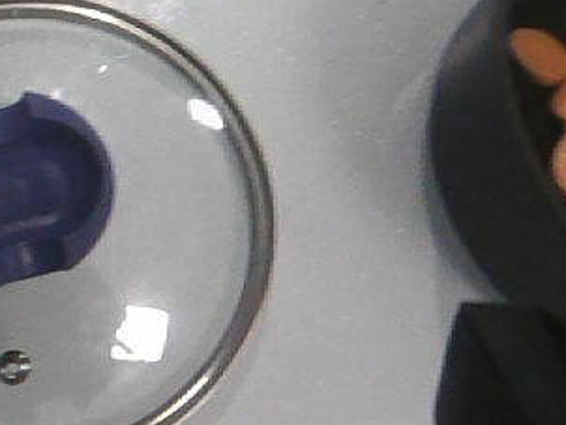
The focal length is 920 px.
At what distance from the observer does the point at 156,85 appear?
34.1 cm

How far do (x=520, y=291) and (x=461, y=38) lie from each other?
3.49 inches

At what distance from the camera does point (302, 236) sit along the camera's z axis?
1.106ft

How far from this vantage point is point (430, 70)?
36.0 cm

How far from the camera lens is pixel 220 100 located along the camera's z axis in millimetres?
339

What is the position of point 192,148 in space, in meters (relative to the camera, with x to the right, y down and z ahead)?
(-0.033, -0.023, 0.337)

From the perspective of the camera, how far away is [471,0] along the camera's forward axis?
1.214 ft

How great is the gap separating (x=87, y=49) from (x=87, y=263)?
0.268 feet

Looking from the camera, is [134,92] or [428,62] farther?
[428,62]

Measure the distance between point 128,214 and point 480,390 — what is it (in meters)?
0.24

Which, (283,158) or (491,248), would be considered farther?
(283,158)

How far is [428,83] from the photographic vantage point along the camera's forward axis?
1.177ft

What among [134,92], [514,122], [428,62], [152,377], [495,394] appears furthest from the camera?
[428,62]

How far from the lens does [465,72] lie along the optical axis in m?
0.31

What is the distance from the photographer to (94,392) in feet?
1.03

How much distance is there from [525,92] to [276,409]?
15.3cm

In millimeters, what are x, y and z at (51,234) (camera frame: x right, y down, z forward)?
(-68, 7, 267)

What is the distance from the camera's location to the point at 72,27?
340 millimetres

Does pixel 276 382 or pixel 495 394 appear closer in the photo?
pixel 495 394

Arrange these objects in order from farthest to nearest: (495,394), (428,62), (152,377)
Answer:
1. (428,62)
2. (152,377)
3. (495,394)

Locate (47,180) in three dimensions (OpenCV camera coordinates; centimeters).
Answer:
(-7.1, -0.9, 27.4)

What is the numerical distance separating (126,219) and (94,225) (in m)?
0.06

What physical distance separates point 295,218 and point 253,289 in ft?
0.10
